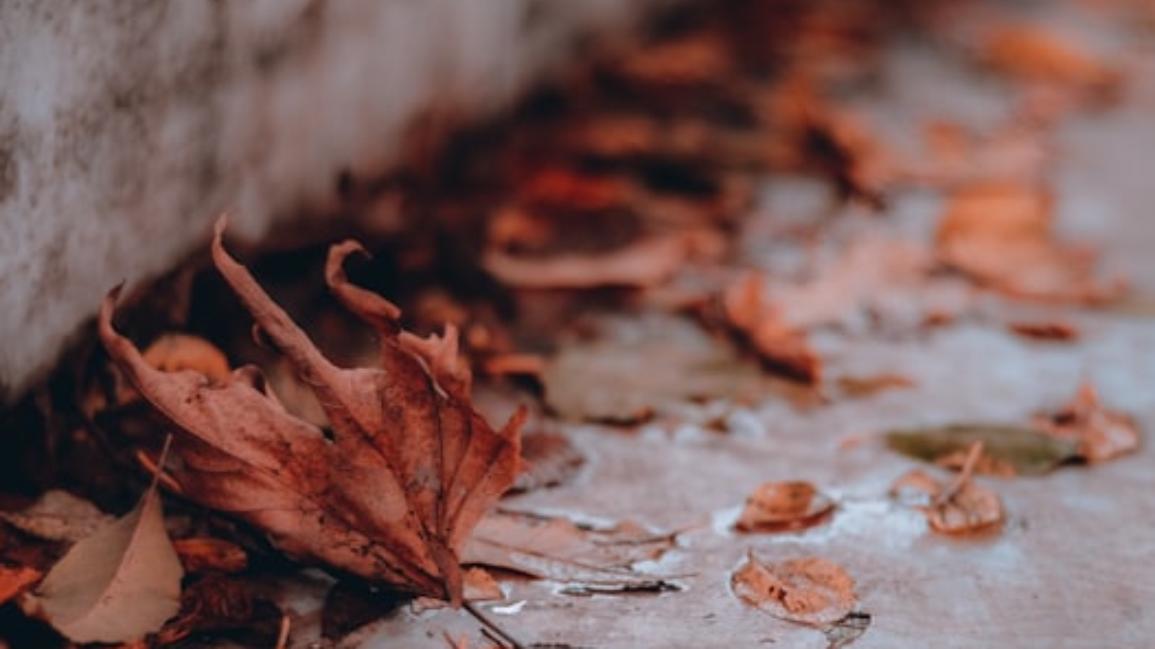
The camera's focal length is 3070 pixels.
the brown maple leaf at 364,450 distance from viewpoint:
693 mm
